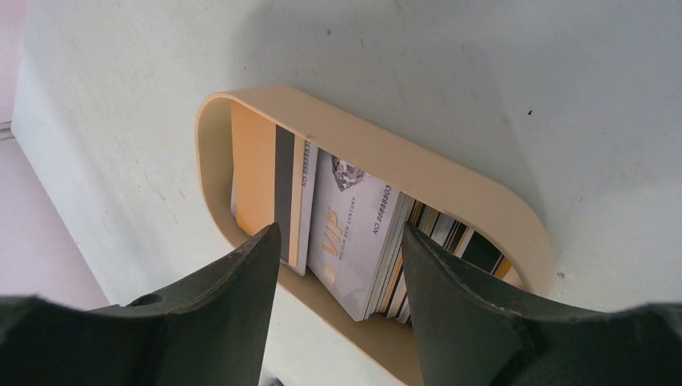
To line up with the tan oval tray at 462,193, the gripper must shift right.
